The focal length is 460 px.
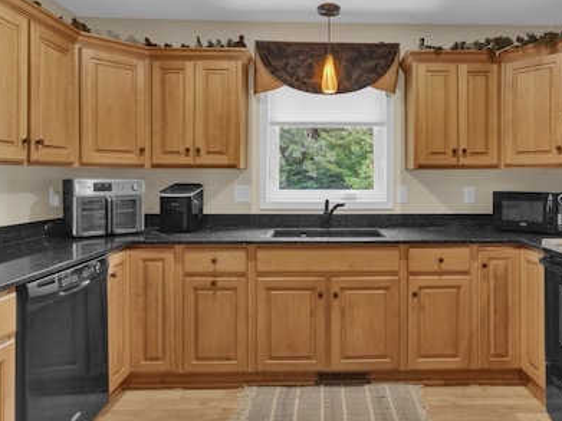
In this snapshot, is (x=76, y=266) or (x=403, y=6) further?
(x=403, y=6)

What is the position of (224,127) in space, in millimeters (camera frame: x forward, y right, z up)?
(3103, -366, 564)

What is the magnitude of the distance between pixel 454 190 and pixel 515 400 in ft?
4.87

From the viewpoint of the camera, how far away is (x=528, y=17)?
10.3 feet

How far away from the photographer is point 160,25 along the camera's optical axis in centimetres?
344

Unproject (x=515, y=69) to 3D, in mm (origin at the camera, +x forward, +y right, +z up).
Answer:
(2853, 1561, 938)

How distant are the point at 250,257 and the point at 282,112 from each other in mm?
1222

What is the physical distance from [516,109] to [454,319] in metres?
1.44

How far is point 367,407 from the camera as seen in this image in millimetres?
2563

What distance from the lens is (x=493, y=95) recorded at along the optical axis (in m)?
2.96

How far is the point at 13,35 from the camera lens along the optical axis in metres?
2.33

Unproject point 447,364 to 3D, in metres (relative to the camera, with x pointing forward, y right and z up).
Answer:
(2.75, 1.03, -0.95)

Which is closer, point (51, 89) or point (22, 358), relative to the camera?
point (22, 358)

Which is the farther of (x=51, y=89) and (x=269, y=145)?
(x=269, y=145)

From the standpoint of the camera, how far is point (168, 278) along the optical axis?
287 cm

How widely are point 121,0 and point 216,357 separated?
7.89ft

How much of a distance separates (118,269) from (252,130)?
53.9 inches

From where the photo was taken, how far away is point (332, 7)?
2959 millimetres

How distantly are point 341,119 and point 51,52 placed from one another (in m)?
1.91

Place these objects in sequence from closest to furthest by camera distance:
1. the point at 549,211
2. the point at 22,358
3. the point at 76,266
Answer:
the point at 22,358, the point at 76,266, the point at 549,211

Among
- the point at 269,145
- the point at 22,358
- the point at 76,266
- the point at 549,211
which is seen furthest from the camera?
the point at 269,145

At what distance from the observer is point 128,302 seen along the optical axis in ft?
9.34

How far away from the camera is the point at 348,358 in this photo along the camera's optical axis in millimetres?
2809
